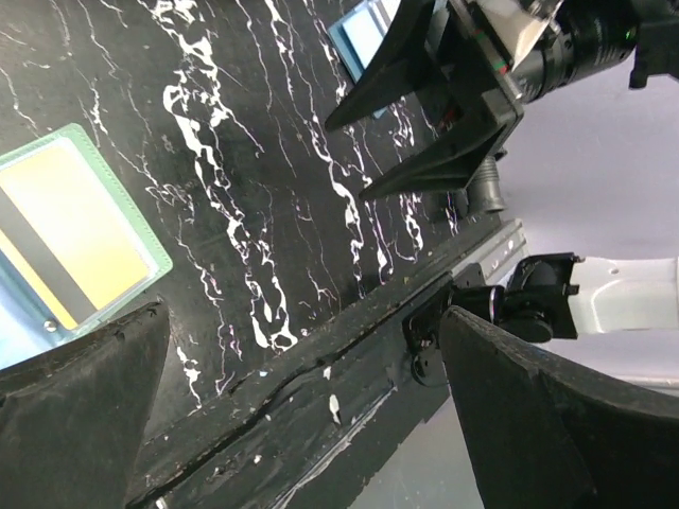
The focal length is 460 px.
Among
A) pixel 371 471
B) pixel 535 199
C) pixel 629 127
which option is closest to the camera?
pixel 371 471

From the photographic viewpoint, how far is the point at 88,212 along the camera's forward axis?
9.77 inches

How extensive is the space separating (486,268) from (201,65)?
485mm

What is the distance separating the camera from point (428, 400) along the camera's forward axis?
51.3cm

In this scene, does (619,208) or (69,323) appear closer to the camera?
(69,323)

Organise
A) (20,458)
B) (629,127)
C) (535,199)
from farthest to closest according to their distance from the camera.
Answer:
1. (535,199)
2. (629,127)
3. (20,458)

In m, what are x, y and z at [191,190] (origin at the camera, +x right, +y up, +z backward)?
(-0.105, 0.045, -0.319)

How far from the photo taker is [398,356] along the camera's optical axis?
1.599 feet

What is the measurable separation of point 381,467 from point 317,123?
33.2cm

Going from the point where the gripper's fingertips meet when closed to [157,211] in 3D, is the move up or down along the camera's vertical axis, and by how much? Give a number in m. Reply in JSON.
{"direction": "up", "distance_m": 0.048}

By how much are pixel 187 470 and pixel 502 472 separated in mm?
252

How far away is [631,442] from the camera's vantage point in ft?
0.208

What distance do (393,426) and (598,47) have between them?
36.1cm

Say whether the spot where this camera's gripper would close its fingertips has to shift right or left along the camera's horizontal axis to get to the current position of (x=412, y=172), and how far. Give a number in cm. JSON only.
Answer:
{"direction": "right", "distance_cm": 6.2}

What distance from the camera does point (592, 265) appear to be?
46.2 cm

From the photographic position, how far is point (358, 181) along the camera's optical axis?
0.469m

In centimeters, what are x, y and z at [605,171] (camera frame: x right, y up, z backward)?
(38.3, 12.0, -68.5)

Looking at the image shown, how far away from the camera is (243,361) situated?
33.5 cm

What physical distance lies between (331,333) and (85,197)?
0.781 feet

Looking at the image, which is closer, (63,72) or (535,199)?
(63,72)

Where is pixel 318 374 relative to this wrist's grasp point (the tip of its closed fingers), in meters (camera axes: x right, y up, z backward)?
(-0.006, -0.086, -0.249)

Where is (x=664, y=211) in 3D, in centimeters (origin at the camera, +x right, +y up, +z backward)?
(45.0, 5.9, -66.0)

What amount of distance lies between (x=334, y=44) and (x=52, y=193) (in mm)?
326

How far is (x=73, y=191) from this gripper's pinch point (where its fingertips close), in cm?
17.4

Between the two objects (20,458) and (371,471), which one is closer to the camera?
(20,458)

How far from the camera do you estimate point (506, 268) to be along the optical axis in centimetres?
72.8

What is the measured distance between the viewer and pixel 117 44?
0.289 m
